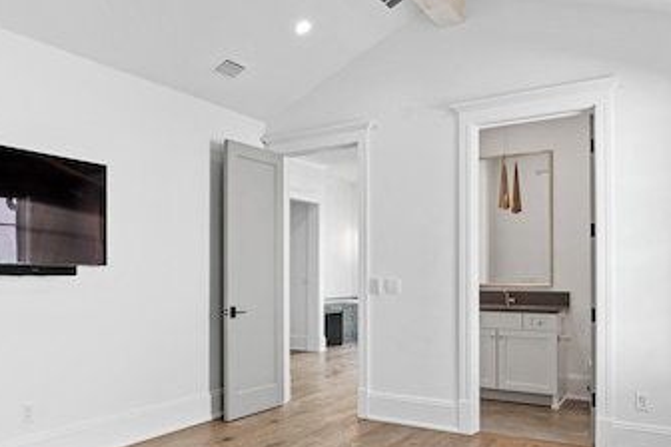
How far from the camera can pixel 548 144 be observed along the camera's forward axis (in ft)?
21.9

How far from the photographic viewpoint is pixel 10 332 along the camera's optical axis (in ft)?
11.6

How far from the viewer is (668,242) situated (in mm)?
4357

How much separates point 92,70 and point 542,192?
438 cm

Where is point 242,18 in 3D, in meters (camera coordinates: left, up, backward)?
(0.66, 1.38, -4.52)

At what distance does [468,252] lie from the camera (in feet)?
16.3

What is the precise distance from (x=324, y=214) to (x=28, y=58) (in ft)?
21.8

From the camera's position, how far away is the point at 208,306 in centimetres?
517

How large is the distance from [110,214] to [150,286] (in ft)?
2.08

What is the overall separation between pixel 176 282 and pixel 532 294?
135 inches

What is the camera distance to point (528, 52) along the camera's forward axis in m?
4.95

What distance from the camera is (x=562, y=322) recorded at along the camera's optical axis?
20.7ft

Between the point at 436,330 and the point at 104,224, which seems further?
the point at 436,330

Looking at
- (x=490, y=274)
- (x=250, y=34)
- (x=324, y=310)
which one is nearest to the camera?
(x=250, y=34)

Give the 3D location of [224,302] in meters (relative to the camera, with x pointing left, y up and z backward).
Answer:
(0.91, -0.65, -5.14)

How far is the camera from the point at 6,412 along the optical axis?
345 centimetres

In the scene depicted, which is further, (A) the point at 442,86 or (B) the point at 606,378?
(A) the point at 442,86

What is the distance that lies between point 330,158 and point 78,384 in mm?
5657

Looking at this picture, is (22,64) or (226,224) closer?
(22,64)

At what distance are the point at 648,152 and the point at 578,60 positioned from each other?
0.79 m

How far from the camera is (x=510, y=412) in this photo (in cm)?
569

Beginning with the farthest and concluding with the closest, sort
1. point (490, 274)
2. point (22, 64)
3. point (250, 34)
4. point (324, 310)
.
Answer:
point (324, 310) > point (490, 274) > point (250, 34) > point (22, 64)

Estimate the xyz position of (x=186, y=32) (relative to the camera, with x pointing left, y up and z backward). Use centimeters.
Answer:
(102, 127, -440)
